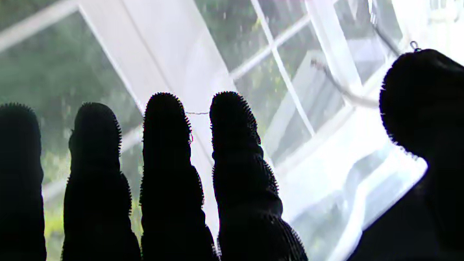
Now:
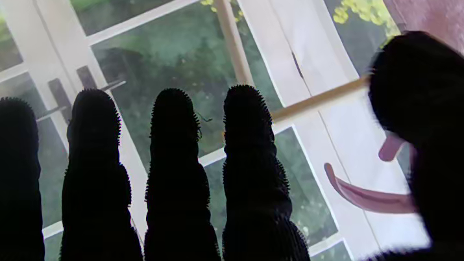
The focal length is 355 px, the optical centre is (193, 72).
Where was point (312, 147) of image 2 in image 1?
[110, 33]
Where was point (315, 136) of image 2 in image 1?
[112, 21]
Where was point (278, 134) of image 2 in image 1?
[61, 19]
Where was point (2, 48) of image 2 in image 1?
out of view
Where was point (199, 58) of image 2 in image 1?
out of view
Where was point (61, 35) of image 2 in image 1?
out of view
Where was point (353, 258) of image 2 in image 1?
hidden
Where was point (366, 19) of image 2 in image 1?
out of view
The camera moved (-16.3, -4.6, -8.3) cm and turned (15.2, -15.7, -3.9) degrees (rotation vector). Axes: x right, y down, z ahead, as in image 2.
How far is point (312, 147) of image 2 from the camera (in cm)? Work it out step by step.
Match in image 1: (110, 33)
Lens distortion: small
With the camera's turn undone = (110, 33) rotated by (-15.2, 15.7, 3.9) degrees = (209, 126)
Shift in x = 209 − 312 = -103 px
Pixels from centre = 209 − 193 = 16 px
Depth = (focal length × move right − pixels from centre × move ahead) / shift = (355 × (-16.3) − 16 × (-8.3)) / (-103) = (-5786.5 − (-132.8)) / (-103) = -5653.7 / (-103) = 54.9 cm
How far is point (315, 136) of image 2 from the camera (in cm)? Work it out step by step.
Match in image 1: (112, 21)
Lens distortion: small
With the camera's turn undone = (112, 21) rotated by (-15.2, 15.7, 3.9) degrees = (212, 114)
Shift in x = 212 − 315 = -103 px
Pixels from centre = 212 − 193 = 19 px
Depth = (focal length × move right − pixels from centre × move ahead) / shift = (355 × (-16.3) − 19 × (-8.3)) / (-103) = (-5786.5 − (-157.7)) / (-103) = -5628.8 / (-103) = 54.6 cm
